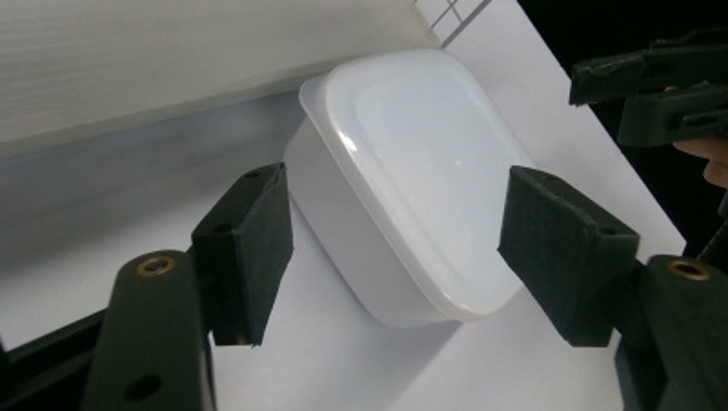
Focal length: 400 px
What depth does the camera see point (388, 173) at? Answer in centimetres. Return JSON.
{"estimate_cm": 16}
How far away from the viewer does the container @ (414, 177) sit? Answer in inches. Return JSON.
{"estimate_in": 7}
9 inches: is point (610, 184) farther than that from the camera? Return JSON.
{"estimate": true}
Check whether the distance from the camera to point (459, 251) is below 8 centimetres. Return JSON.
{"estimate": false}
